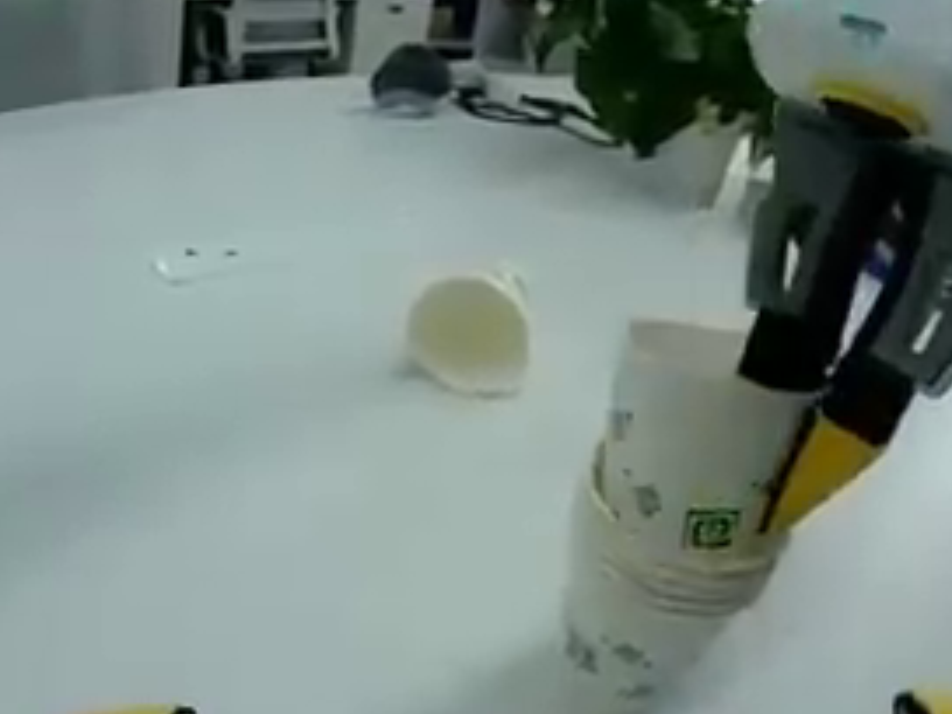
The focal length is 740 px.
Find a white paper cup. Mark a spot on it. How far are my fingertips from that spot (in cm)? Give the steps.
Where the fingertips would meet: at (523, 648), depth ≈ 12.4 cm
White paper cup: at (470, 316), depth ≈ 43.1 cm
Forward = object depth - fingertip depth = 43.1 - 12.4 = 30.7 cm
Right of the fingertips ≈ -3.7 cm
Down from the fingertips ≈ -7.8 cm
Distance = sqrt(forward^2 + right^2 + down^2) = sqrt(30.7^2 + (-3.7)^2 + (-7.8)^2) = 31.9 cm
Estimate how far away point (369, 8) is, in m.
2.891
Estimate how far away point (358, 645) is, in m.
0.277
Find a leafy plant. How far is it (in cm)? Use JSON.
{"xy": [666, 61], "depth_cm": 75.9}
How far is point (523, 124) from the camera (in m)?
1.069
